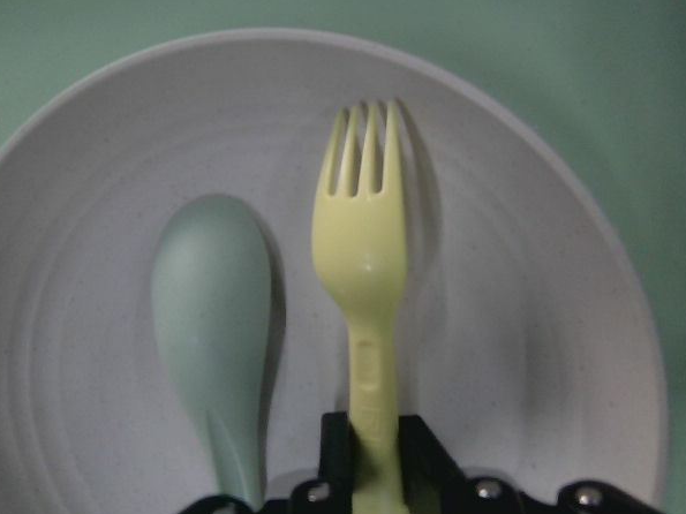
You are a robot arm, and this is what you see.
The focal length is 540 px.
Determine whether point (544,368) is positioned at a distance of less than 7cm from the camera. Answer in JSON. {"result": false}
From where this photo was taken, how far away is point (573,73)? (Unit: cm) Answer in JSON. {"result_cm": 15.0}
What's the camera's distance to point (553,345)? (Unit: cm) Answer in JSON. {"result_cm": 14.7}
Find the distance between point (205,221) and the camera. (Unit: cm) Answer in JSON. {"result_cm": 15.4}
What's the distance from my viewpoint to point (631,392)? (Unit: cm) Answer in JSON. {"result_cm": 13.7}
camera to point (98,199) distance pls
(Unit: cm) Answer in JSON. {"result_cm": 15.8}
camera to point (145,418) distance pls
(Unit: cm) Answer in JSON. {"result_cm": 16.8}
